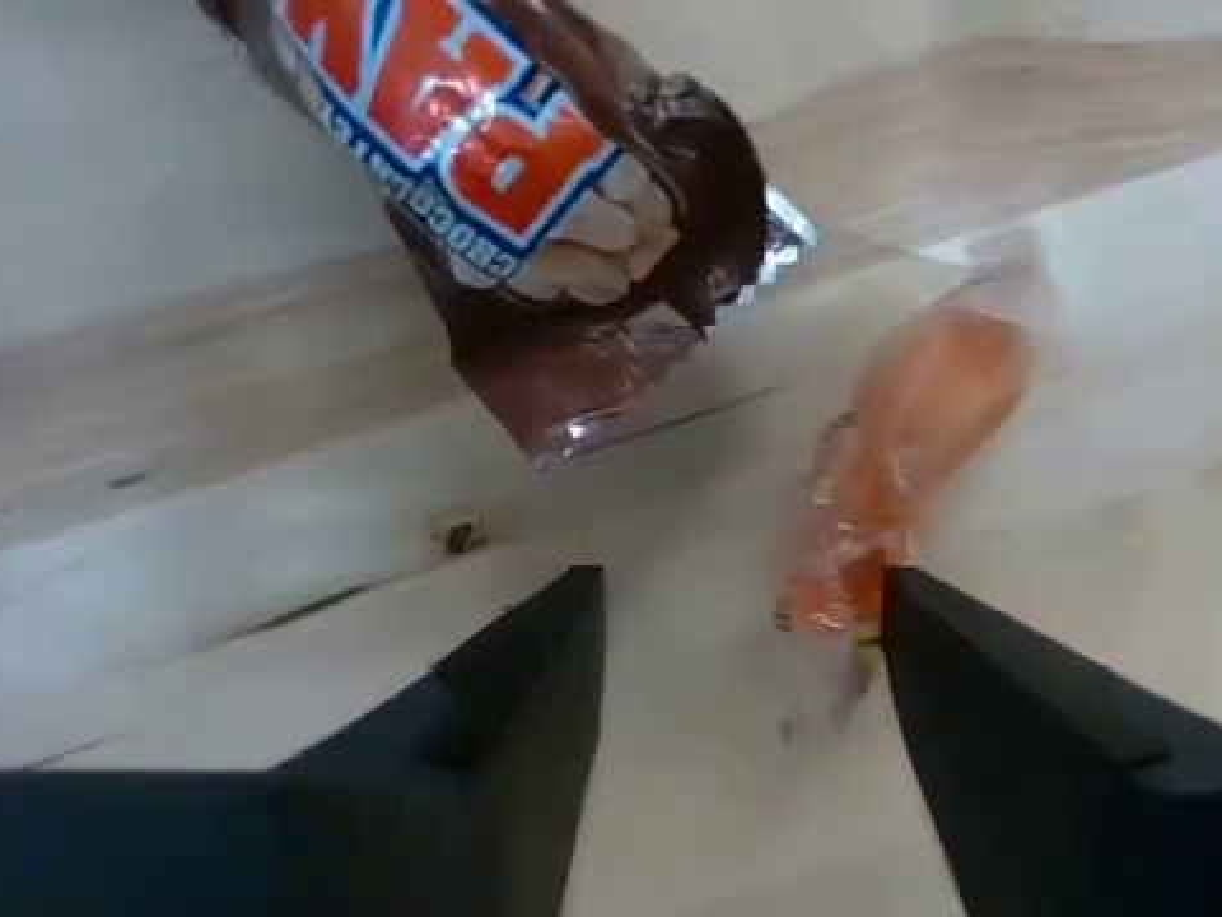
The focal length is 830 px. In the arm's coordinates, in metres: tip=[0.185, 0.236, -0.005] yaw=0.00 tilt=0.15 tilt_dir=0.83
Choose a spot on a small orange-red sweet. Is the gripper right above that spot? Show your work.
Small orange-red sweet: at (894, 472)
Going straight down, the gripper lands at: (745, 586)
Offset right in the image ≈ 0.019 m
Offset up in the image ≈ 0.018 m
Image right, in the arm's axes = (cos(yaw), sin(yaw)) = (cos(0.00), sin(0.00)) = (1.000, 0.000)
Image up, in the arm's axes = (-sin(yaw), cos(yaw)) = (0.000, 1.000)
Move = offset right × image right + offset up × image up = 0.019 × (1.000, 0.000) + 0.018 × (0.000, 1.000) = (0.019, 0.018) m
Goal = tip + move = (0.185, 0.236) + (0.019, 0.018) = (0.204, 0.254) m
Length of the move = √(0.019² + 0.018²) = 0.026 m
Lined up (within 0.02 m)? 0.026 ≥ 0.02, so no
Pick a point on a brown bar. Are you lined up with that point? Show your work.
Brown bar: at (548, 177)
Going straight down, the gripper lands at: (745, 586)
Offset right in the image ≈ -0.024 m
Offset up in the image ≈ 0.052 m
Image right, in the arm's axes = (cos(yaw), sin(yaw)) = (cos(0.00), sin(0.00)) = (1.000, 0.000)
Image up, in the arm's axes = (-sin(yaw), cos(yaw)) = (0.000, 1.000)
Move = offset right × image right + offset up × image up = -0.024 × (1.000, 0.000) + 0.052 × (0.000, 1.000) = (-0.024, 0.052) m
Goal = tip + move = (0.185, 0.236) + (-0.024, 0.052) = (0.161, 0.288) m
Length of the move = √((-0.024)² + 0.052²) = 0.057 m
Lined up (within 0.02 m)? 0.057 ≥ 0.02, so no
